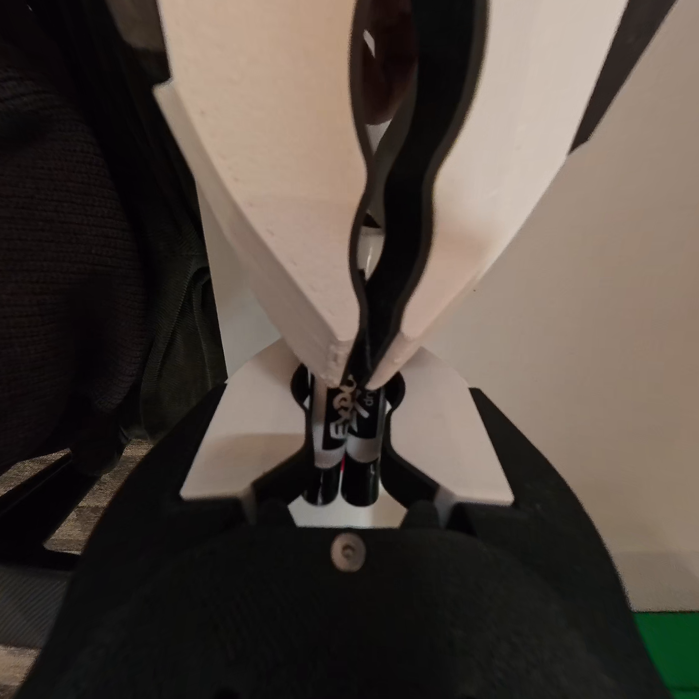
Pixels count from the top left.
If I'm looking through this camera, how far away is point [606, 186] in mm? Return JSON.
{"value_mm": 163}
If you measured straight from point [373, 61] to point [12, 381] with a ruler, what would you get in mm? Return JSON.
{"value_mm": 255}
what depth is point [3, 437] at
Report lengths in mm. Return JSON.
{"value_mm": 186}
What's the camera-distance offset of point [30, 325] beyond point [562, 87] in mm? Return JSON.
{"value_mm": 133}
Point [606, 186] from point [150, 434], distance in mm? Return JSON.
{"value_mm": 423}
